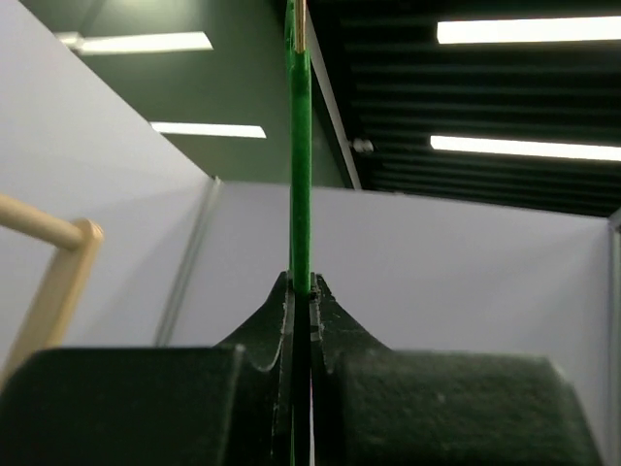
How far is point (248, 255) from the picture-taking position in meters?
1.075

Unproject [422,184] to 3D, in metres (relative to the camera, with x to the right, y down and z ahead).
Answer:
(0.978, -0.456, 3.343)

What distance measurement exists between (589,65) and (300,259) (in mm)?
2744

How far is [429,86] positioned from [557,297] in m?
2.029

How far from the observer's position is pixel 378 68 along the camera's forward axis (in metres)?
2.475

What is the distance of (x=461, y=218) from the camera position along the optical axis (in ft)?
3.102

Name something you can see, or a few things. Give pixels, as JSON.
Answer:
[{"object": "green hanger", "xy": [301, 146]}]

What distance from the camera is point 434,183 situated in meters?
3.285

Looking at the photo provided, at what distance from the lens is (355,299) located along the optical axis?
0.936 m

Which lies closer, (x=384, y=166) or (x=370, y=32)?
(x=370, y=32)

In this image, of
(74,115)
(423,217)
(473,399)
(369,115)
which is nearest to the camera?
(473,399)

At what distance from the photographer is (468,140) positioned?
279.2 cm

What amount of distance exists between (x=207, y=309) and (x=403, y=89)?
213.2 centimetres

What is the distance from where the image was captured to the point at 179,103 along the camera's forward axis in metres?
2.462

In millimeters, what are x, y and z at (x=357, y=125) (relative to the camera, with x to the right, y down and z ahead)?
(356, -864, 2951)

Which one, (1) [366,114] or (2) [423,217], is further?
(1) [366,114]

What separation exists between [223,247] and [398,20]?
1856 mm

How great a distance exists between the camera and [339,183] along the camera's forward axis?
340.6cm
